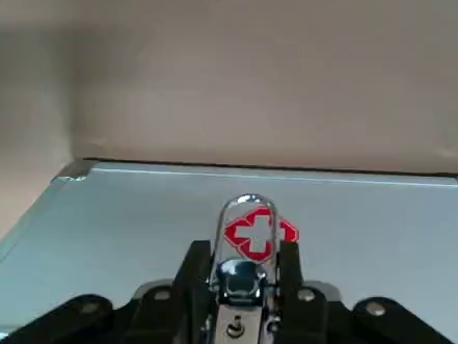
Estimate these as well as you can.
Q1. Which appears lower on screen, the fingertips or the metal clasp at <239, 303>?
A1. the metal clasp at <239, 303>

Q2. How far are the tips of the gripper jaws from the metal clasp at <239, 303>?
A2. 17 millimetres

